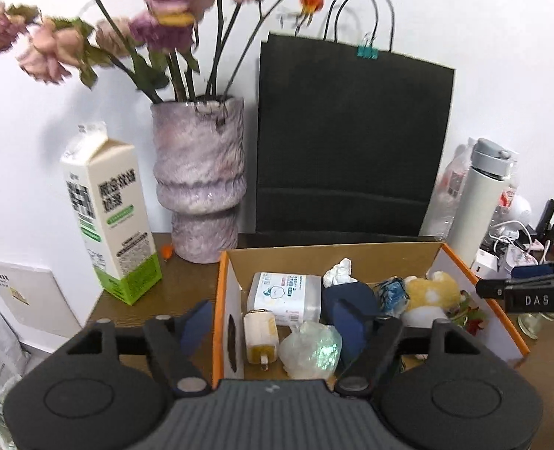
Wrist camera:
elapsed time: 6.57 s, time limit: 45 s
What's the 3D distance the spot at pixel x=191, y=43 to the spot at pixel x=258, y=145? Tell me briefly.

149 mm or so.

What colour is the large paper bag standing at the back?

The large paper bag is black.

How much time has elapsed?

The elapsed time is 6.57 s.

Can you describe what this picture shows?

A black gripper is in front of an open box of assorted items on a brown table, with a vase of flowers, a carton and a large black bag behind it.

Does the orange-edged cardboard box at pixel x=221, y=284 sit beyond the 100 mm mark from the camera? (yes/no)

Yes.

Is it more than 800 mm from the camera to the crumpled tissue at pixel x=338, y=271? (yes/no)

No.

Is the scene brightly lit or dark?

Brightly lit

